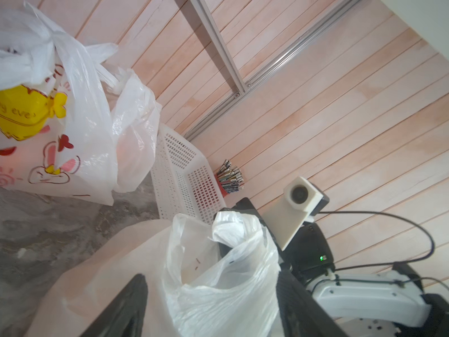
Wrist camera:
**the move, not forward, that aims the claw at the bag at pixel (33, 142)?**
left: 21.7 cm / up: 1.6 cm

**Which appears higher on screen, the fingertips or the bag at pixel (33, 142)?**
the bag at pixel (33, 142)

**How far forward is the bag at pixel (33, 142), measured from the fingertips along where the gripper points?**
15.7 cm

